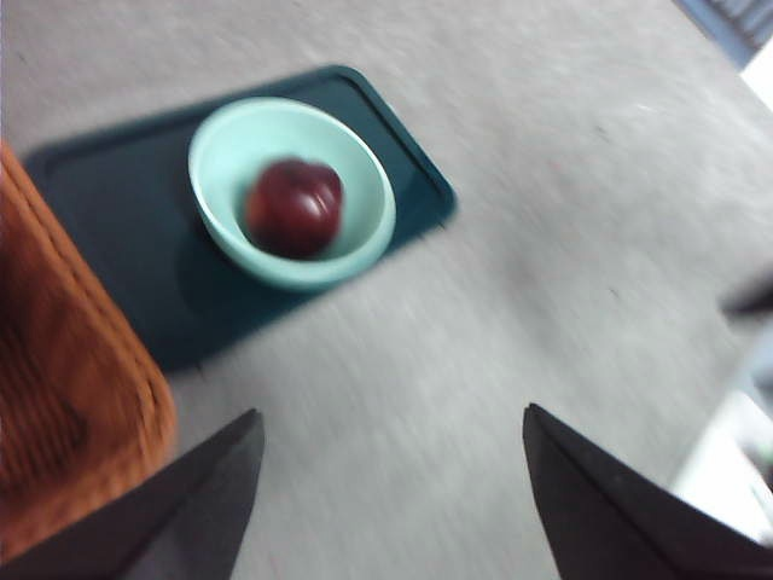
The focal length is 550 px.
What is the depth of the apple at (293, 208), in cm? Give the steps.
Physical size ≈ 6.0 cm
Opposite edges: (245, 204), (339, 212)
Size in the image = √((339 − 245)² + (212 − 204)²) = 94 px
Depth = focal length × physical size ÷ size in the image = 550 × 6.0 ÷ 94 = 35.1 cm
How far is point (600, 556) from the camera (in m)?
0.09
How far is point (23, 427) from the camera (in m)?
0.27
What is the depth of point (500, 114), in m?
0.53
